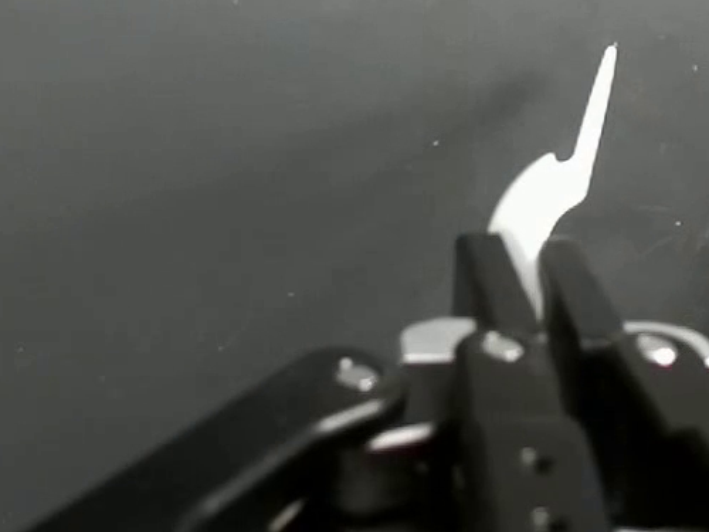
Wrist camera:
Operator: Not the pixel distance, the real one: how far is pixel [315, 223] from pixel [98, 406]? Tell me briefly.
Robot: approx 0.090 meters
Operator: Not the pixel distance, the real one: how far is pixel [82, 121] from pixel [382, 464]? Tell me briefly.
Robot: approx 0.212 meters
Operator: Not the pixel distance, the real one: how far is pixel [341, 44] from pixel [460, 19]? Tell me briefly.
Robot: approx 0.038 meters
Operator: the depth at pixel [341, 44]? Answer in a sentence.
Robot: Pixel [341, 44] sits about 0.314 meters away.
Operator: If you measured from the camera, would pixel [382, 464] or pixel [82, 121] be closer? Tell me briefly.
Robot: Going with pixel [382, 464].
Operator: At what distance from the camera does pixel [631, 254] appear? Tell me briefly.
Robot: Around 0.358 meters.
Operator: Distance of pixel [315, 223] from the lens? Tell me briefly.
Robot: Approximately 0.330 meters.
